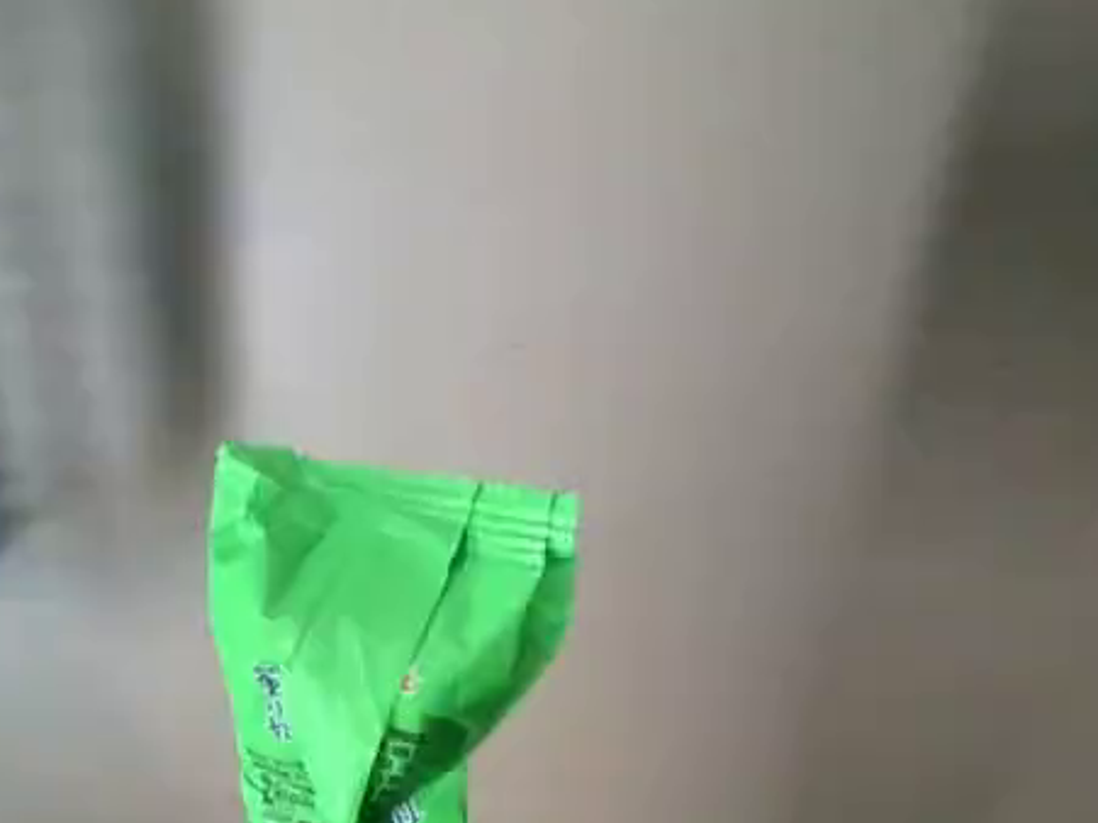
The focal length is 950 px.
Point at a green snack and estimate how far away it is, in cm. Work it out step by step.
Location: (390, 609)
Opposite edges: (227, 684), (529, 684)
Apparent size = 529 - 227 = 302 px
Physical size ≈ 4.5 cm
Distance from the camera = focal length · physical size / apparent size = 950 · 4.5 / 302 = 14.2 cm
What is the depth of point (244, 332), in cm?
32.7
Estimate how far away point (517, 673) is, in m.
0.136
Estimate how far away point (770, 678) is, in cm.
33.3
